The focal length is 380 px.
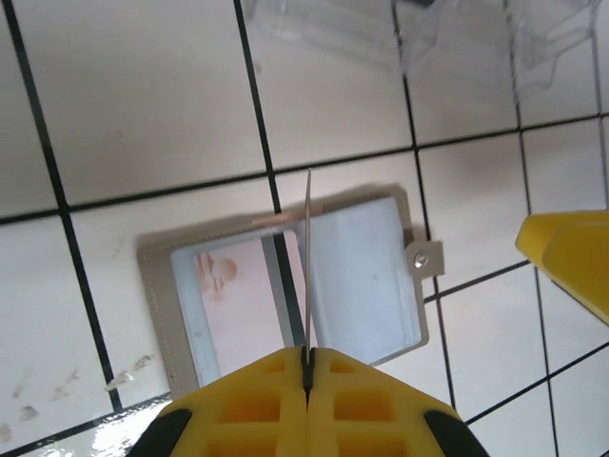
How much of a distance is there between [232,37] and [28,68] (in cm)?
9.3

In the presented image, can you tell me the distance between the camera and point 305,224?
204 mm

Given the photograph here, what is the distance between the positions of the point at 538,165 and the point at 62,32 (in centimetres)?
31.5

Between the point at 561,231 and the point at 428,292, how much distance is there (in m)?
0.142

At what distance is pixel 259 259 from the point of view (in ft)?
0.637

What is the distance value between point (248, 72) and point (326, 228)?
92 mm

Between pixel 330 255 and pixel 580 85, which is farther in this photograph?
pixel 580 85

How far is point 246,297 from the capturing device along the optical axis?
7.61 inches

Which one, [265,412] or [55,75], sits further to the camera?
[55,75]

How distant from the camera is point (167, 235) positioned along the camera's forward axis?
0.185 metres

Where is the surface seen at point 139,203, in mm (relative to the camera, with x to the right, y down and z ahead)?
(-78, -13, 179)

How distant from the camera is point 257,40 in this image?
198 millimetres

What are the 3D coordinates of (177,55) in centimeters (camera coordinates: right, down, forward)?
(-6.1, -8.6, 18.3)

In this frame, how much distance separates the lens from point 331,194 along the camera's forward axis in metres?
0.220

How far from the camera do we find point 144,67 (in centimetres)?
17.7

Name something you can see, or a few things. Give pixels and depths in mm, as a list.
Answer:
- pale card (233, 286): 191 mm

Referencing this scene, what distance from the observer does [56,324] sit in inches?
6.61

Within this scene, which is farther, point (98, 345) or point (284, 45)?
point (284, 45)
